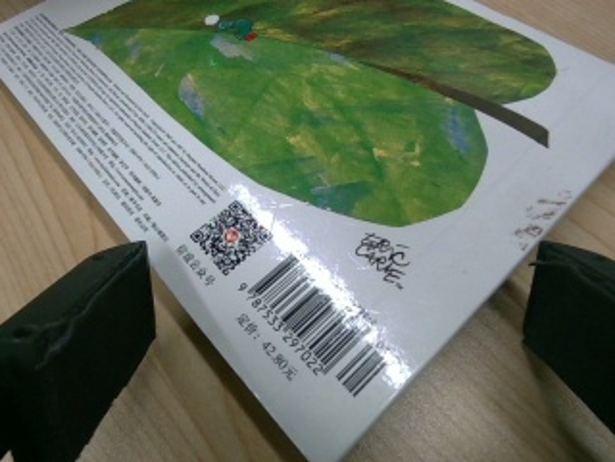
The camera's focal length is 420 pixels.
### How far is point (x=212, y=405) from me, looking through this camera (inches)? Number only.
3.7

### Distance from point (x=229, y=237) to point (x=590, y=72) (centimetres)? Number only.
9.8

